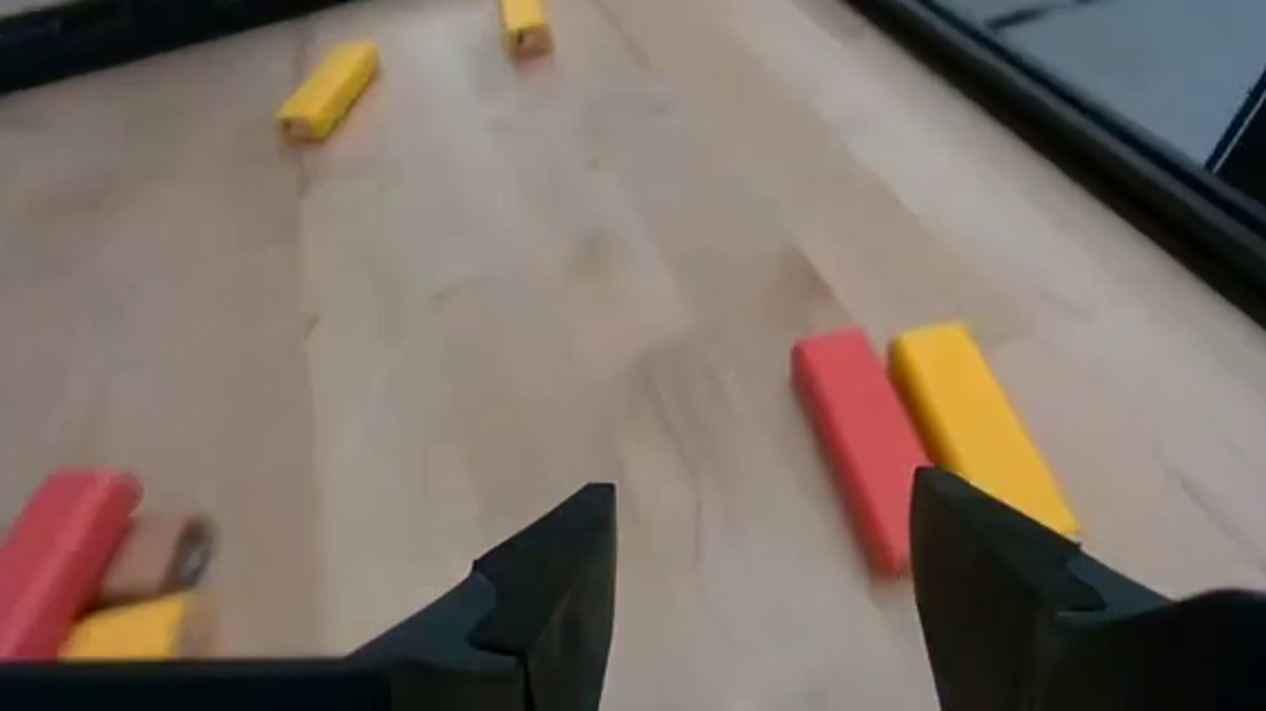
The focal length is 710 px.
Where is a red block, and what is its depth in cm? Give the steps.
Pixel: (36, 589)
Edge pixels: (6, 544), (91, 599)
Apparent size = √((91 − 6)² + (599 − 544)²) = 101 px
Actual size ≈ 2.7 cm
Depth = focal length × actual size ÷ apparent size = 710 × 2.7 ÷ 101 = 19.0 cm
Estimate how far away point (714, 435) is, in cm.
22.2
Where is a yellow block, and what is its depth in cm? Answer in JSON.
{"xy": [319, 102], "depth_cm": 35.6}
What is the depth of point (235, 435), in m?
0.244
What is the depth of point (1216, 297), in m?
0.232
